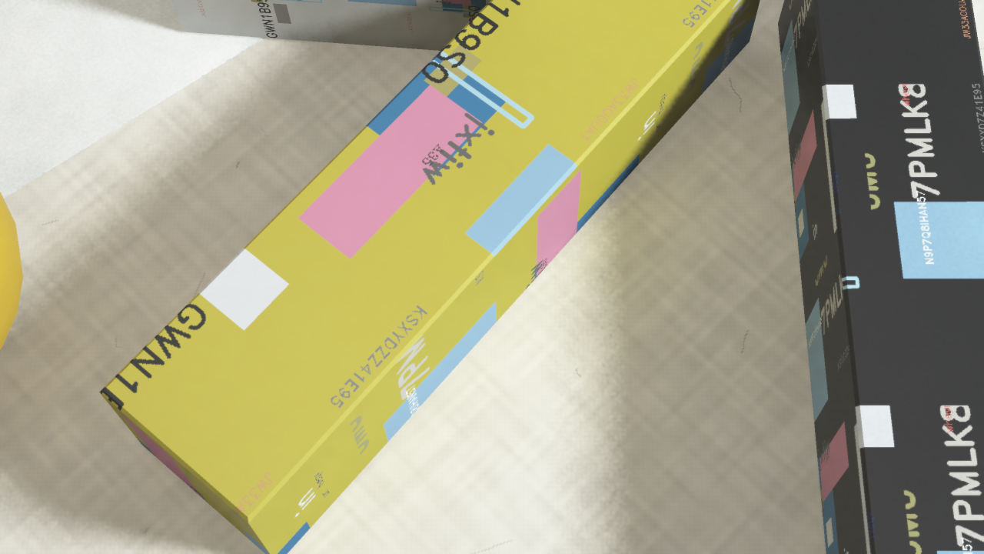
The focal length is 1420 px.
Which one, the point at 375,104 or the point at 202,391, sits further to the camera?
the point at 375,104

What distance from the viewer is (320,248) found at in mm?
318

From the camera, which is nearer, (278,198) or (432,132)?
(432,132)

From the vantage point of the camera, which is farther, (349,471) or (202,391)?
(349,471)

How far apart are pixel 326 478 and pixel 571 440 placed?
6.1cm

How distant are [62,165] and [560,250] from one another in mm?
133

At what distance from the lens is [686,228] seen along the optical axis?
362 mm

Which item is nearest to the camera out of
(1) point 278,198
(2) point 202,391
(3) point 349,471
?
(2) point 202,391

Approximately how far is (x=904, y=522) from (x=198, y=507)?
0.16 metres

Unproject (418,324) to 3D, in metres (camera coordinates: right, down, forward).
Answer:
(-0.016, 0.010, 0.310)

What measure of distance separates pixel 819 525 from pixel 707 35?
0.395 feet

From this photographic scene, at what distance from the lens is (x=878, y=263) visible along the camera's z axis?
30.9cm

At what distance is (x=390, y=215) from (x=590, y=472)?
78mm

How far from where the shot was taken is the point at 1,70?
385 millimetres

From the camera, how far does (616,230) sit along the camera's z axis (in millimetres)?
362

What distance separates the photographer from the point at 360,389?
0.30 m

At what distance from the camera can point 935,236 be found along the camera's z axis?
31.2cm

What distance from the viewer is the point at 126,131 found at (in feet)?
1.24

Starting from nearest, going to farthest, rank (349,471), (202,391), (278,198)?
(202,391)
(349,471)
(278,198)

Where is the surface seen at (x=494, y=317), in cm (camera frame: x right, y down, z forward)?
(0.1, 1.0, 34.7)

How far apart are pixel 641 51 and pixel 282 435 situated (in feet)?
0.41

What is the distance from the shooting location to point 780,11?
38.8 cm

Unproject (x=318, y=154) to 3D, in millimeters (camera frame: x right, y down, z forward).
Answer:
(-46, -32, 373)
